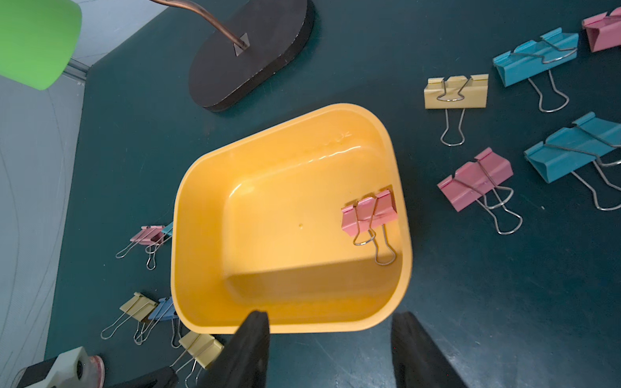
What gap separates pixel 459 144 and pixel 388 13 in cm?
17.0

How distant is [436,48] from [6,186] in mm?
774

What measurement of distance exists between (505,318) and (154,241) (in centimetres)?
43.5

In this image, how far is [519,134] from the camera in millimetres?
217

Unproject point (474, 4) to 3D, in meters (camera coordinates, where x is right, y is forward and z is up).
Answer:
(0.165, 0.250, 0.177)

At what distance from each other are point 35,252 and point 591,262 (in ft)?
2.740

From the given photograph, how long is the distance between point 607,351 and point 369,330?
0.534 feet

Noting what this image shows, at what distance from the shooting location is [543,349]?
0.624 ft

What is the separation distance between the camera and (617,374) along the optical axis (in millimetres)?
171

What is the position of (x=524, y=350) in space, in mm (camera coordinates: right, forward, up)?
(157, 195, -107)

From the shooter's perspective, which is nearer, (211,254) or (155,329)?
(211,254)

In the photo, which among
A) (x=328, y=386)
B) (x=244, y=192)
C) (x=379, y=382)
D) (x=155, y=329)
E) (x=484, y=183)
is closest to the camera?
(x=484, y=183)

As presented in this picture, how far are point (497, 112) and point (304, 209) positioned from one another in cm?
20.5

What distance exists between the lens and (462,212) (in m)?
0.228

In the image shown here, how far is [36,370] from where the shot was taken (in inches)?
9.94

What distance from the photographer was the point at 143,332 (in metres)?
0.397

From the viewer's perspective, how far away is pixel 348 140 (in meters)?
0.279

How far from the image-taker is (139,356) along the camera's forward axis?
0.392 meters

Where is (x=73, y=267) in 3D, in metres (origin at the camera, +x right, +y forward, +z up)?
(-0.440, 0.521, -0.126)

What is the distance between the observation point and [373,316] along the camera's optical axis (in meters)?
0.185

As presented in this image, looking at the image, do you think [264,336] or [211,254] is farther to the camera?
[211,254]

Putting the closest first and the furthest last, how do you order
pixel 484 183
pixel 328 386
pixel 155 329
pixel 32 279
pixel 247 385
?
pixel 247 385 → pixel 484 183 → pixel 328 386 → pixel 155 329 → pixel 32 279
